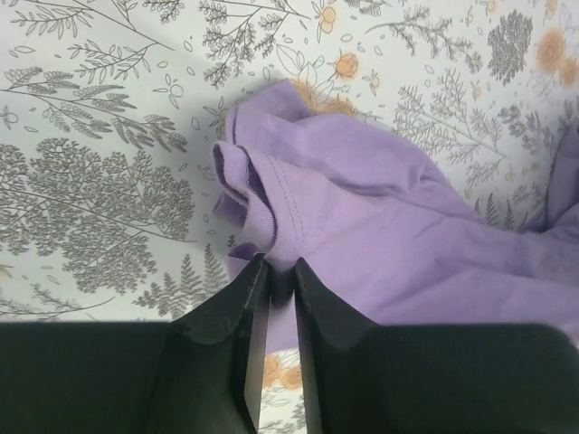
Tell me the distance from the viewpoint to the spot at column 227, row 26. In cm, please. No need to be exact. 24 centimetres.
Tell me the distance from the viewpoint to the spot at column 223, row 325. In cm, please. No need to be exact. 8 centimetres.
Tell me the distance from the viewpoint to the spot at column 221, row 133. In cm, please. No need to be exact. 25 centimetres.
